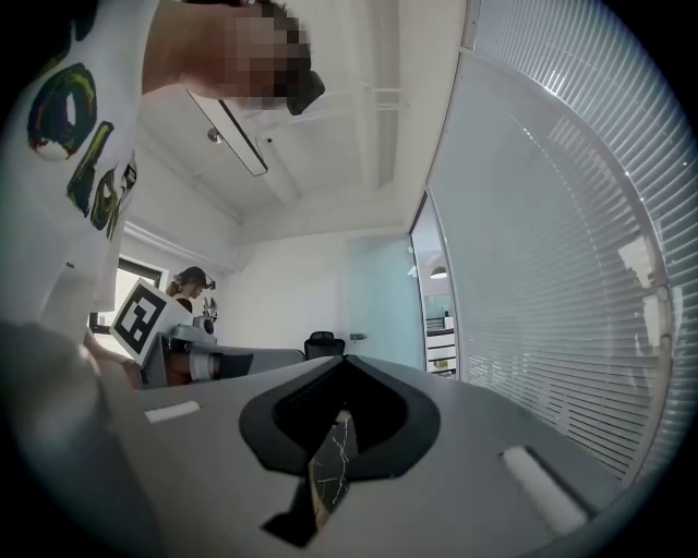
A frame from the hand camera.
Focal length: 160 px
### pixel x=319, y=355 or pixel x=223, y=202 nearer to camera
pixel x=319, y=355

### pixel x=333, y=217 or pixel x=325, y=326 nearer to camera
pixel x=325, y=326

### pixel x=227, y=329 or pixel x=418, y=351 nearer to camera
pixel x=418, y=351

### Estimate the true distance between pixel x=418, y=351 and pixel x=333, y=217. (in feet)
7.7 feet

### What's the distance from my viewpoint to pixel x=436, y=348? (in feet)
6.9 feet

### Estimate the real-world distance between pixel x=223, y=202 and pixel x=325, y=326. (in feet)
9.6 feet

